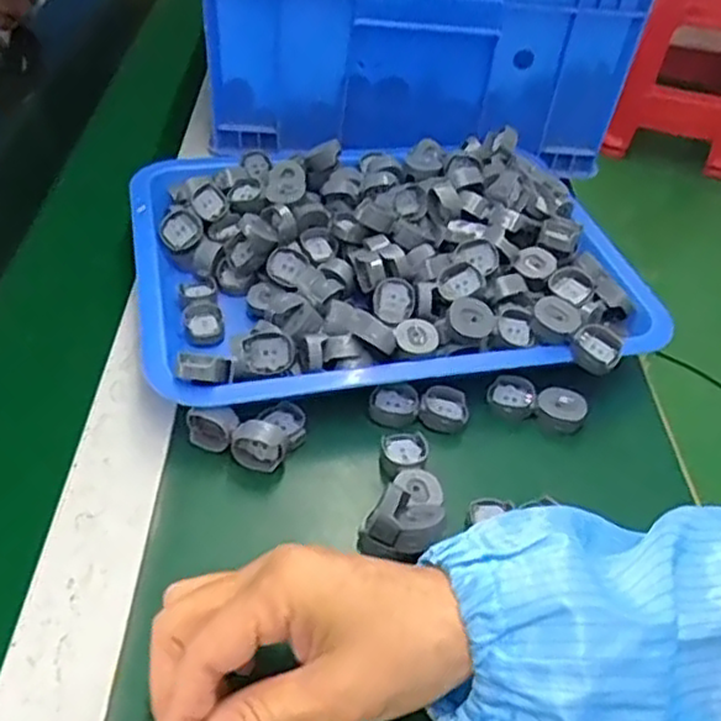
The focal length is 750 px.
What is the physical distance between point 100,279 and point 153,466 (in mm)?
198

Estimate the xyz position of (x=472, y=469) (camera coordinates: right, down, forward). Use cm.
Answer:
(6.4, 6.3, 43.2)

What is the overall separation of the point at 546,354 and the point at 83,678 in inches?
11.87

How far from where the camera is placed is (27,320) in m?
0.52

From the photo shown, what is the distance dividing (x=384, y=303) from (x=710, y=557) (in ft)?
0.78

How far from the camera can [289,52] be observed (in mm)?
597

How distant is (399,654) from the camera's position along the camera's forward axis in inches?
10.48

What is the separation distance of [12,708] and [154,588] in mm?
75

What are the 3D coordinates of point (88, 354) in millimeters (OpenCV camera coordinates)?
(-180, -4, 500)

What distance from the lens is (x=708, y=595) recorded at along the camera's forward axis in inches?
12.00

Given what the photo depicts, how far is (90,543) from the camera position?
372 mm

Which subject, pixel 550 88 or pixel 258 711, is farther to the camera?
pixel 550 88

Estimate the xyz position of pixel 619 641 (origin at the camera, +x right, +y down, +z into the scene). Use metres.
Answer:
(0.088, 0.095, 0.256)

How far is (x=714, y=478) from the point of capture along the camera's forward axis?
5.587 feet

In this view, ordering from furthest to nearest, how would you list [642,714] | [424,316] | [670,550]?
[424,316]
[670,550]
[642,714]

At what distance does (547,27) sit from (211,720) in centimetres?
53.2

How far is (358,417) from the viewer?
446 mm

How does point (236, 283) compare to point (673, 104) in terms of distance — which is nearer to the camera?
point (236, 283)

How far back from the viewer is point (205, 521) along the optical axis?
39.3cm

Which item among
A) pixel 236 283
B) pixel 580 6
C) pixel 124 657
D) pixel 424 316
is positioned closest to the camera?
pixel 124 657

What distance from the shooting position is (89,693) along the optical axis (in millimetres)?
320

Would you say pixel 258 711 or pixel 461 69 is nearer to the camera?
pixel 258 711

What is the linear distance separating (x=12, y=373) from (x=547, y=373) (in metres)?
0.33
